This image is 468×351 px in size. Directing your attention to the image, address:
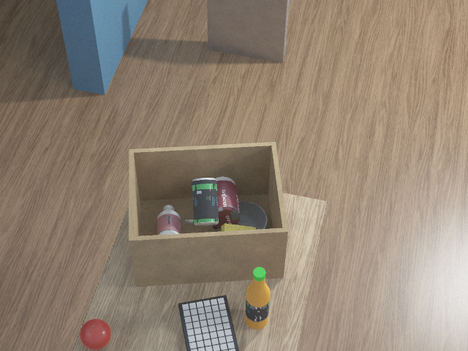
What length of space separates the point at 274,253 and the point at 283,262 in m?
0.05

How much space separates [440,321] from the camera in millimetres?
3093

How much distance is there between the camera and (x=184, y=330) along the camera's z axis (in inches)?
86.83

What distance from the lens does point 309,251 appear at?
2.38 m

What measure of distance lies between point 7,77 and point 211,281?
6.405ft

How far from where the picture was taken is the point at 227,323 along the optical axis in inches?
87.21

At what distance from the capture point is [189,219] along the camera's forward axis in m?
2.43

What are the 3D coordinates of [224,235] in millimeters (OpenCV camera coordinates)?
(-25, 150, 2143)

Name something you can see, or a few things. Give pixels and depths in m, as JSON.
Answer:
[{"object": "can", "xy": [205, 202], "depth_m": 2.243}]

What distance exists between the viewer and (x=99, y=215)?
11.069 ft

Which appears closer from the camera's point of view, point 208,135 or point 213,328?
point 213,328

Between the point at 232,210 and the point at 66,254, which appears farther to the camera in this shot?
the point at 66,254

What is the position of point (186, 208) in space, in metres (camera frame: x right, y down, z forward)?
(-0.138, 0.096, 2.462)

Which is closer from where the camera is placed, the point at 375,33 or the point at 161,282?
the point at 161,282

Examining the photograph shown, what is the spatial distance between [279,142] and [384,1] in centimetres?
107.4

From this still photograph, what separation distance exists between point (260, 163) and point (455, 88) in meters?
1.75

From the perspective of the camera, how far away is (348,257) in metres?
3.26

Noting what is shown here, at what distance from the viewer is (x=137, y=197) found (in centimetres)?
239.1
